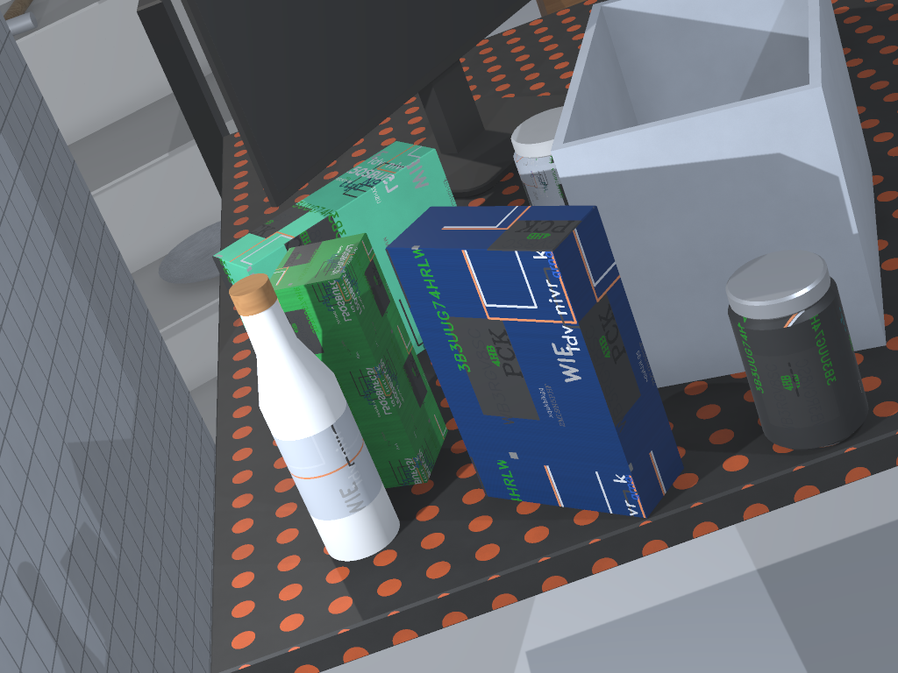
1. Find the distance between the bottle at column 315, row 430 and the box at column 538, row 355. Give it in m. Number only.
0.18
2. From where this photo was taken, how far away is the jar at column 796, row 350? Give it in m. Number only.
1.11
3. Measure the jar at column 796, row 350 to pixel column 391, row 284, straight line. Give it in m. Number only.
0.45
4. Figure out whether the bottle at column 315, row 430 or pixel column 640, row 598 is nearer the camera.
bottle at column 315, row 430
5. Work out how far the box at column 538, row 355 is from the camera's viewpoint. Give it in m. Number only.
1.12
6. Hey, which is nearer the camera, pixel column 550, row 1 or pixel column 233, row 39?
pixel column 233, row 39
